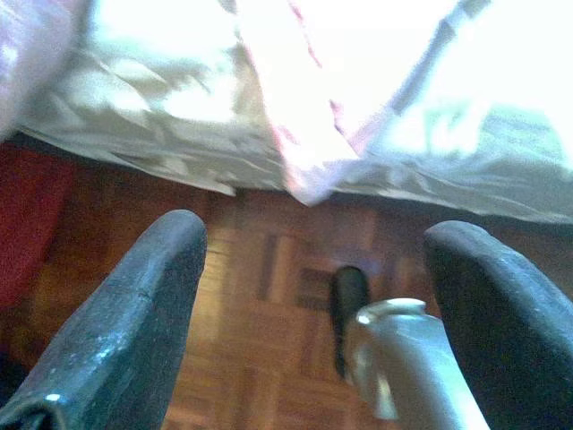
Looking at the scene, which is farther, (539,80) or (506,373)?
(539,80)

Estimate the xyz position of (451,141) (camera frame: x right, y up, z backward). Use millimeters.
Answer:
(133, 58, -285)

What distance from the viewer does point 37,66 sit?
0.250 meters

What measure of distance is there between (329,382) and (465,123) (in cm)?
54.4

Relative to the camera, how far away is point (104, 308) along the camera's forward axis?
0.060m

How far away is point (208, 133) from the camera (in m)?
0.308

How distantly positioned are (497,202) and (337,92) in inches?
9.71

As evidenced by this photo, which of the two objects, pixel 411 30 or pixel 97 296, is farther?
pixel 411 30

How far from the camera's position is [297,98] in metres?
0.231

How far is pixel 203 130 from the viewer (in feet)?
1.004

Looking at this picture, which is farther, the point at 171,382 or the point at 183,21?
the point at 183,21

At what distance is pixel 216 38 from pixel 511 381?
0.269 metres

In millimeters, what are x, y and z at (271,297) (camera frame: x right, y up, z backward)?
(-26, -155, -670)

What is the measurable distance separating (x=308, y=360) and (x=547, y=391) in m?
0.651

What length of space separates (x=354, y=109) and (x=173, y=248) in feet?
0.600

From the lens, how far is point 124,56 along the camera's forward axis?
272 mm

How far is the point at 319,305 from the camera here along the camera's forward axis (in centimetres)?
66.5

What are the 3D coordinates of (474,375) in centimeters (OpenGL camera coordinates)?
(4.1, -3.5, -7.7)

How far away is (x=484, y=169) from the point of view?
30.6 centimetres

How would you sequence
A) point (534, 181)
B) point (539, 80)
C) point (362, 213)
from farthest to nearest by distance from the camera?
point (362, 213)
point (534, 181)
point (539, 80)

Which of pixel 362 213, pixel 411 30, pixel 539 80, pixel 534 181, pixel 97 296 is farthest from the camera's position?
pixel 362 213

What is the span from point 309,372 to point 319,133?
1.801 ft

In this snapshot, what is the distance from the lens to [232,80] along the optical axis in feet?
0.896
